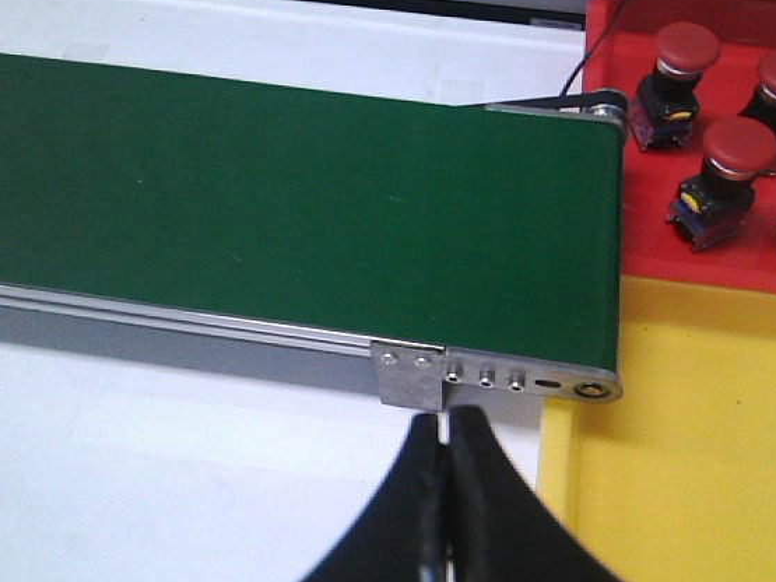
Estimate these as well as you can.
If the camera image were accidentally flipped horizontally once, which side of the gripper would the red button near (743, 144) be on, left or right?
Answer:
left
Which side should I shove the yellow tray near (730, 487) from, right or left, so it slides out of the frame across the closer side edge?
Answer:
left
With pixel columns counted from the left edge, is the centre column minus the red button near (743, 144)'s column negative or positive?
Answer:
negative
